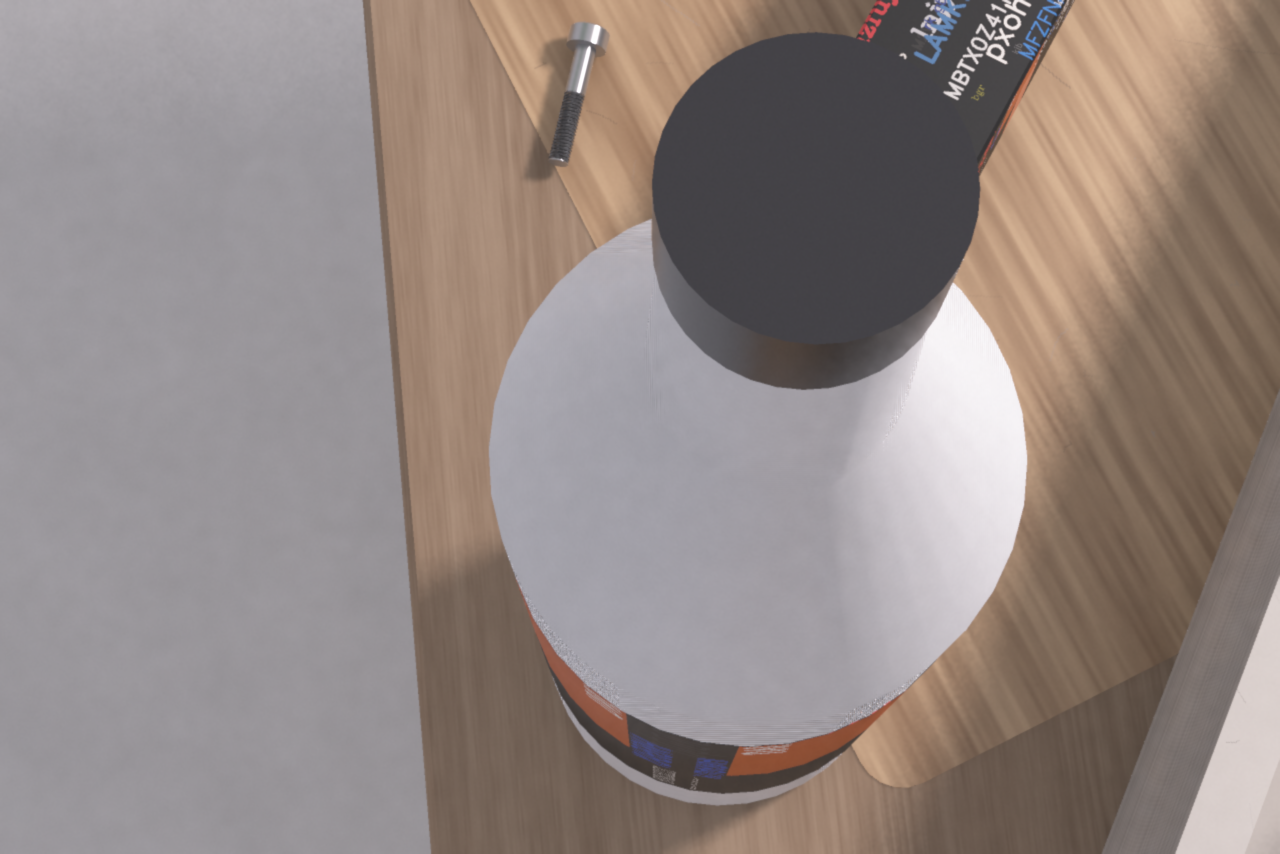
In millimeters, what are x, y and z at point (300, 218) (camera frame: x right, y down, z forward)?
(-215, -132, 1422)

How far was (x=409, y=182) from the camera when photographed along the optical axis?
523mm

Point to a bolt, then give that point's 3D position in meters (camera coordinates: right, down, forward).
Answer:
(584,51), at (-0.013, -0.087, 0.522)

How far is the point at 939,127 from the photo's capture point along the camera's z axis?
20.6 centimetres

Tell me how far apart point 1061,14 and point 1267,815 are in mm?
180

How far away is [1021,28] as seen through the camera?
48.0cm

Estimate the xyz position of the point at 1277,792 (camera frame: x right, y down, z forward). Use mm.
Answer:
(138, 79, 487)

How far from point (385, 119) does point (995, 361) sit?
24.8cm

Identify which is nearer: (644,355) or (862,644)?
(644,355)

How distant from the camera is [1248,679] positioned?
42.1 cm

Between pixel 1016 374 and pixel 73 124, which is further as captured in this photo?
pixel 73 124

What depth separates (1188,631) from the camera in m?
0.50

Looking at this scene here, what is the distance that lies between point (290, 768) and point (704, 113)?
1.18 m

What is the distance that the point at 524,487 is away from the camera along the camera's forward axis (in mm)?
305

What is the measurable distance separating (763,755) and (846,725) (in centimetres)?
2.3

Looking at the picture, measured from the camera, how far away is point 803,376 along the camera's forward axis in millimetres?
213

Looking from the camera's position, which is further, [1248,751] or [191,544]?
[191,544]

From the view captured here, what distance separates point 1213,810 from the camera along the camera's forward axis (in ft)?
1.36
